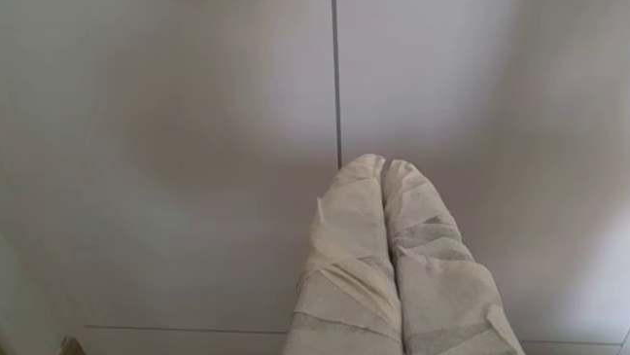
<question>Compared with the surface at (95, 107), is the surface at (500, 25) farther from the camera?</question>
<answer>no</answer>
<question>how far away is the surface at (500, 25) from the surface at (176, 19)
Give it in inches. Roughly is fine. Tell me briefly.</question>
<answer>The surface at (500, 25) lies at a distance from the surface at (176, 19) of about 13 in.</answer>
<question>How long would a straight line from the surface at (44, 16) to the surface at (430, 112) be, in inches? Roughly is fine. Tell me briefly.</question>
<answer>The real-world distance between the surface at (44, 16) and the surface at (430, 112) is approximately 17 in.</answer>
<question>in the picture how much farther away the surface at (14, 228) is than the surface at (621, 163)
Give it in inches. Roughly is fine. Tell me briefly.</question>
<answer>Measured from the camera, the surface at (14, 228) sits behind the surface at (621, 163) by 6 in.</answer>
